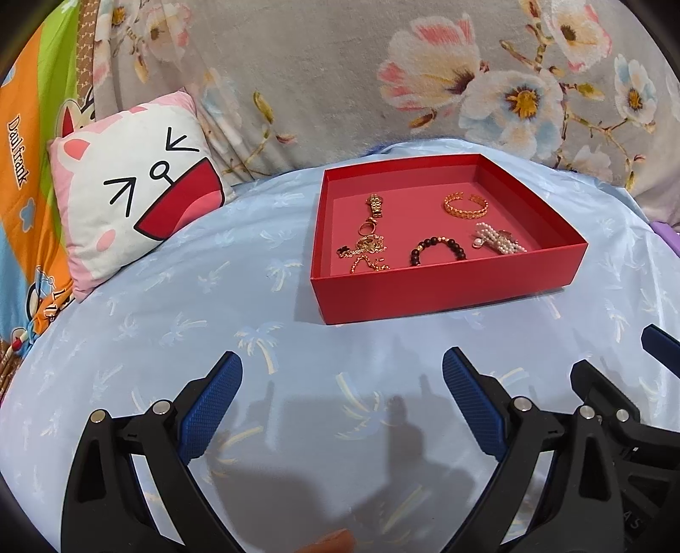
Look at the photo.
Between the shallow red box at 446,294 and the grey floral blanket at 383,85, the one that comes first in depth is the shallow red box.
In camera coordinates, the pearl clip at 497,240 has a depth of 22.7 centimetres.
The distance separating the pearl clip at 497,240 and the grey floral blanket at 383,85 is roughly 32.0 centimetres.
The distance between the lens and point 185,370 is 17.4 centimetres.
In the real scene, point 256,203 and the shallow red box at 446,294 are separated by 31.5 centimetres, point to point.
